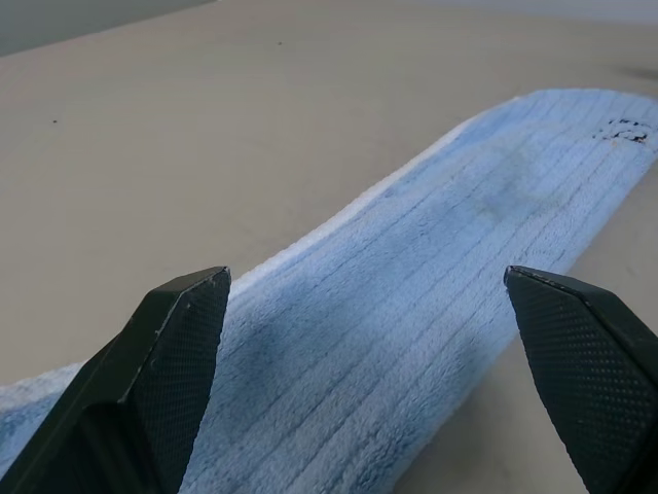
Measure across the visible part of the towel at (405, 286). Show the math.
True size: about 8.4 cm
Edges: (327, 223), (495, 359)
Size in the image = sqrt((495 - 327)^2 + (359 - 223)^2) = 216 px
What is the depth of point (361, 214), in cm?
17.6
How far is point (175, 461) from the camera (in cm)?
6.9
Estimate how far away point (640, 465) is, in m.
0.06
